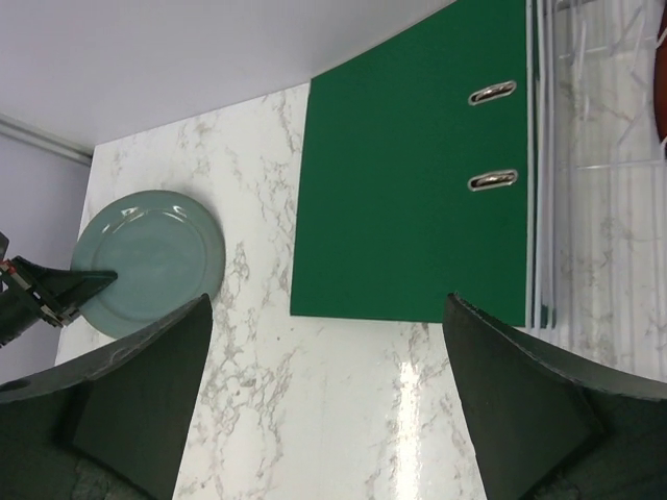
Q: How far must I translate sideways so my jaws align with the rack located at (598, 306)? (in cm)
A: right by 22.8 cm
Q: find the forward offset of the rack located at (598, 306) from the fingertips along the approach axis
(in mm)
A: 102 mm
